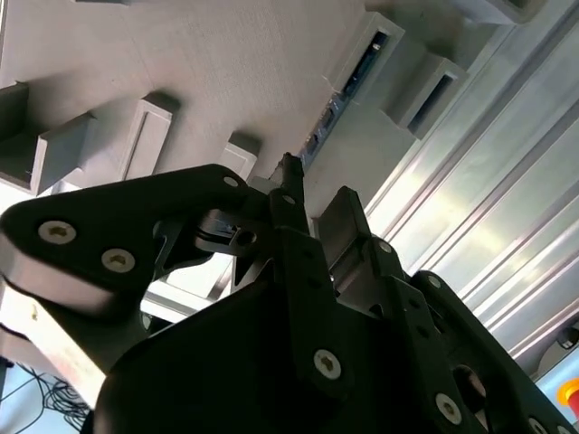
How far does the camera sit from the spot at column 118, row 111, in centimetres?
18.8
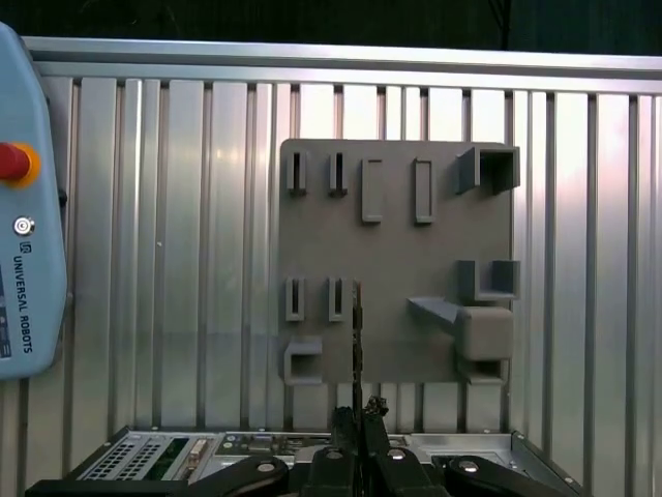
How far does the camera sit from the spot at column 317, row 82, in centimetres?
37.2
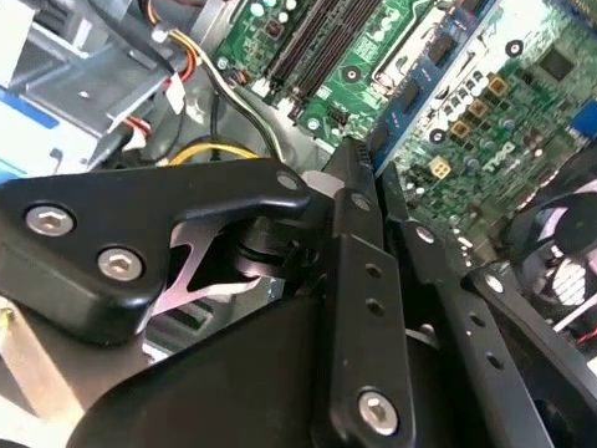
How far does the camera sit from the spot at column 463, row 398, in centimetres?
8.0
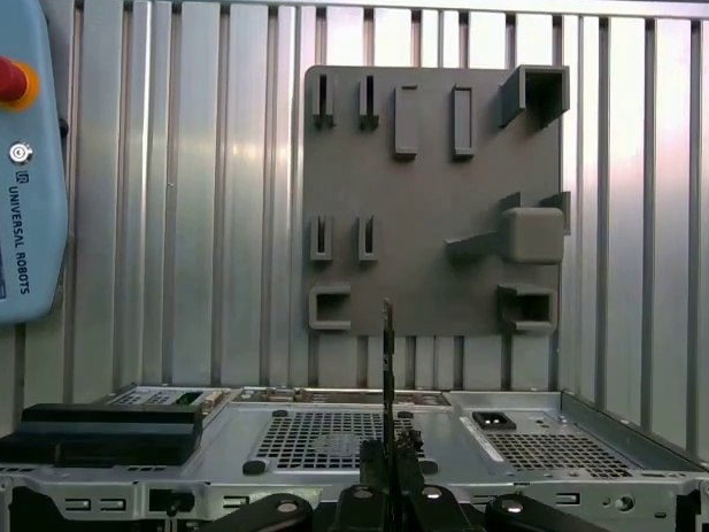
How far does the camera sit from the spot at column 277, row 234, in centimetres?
36.9
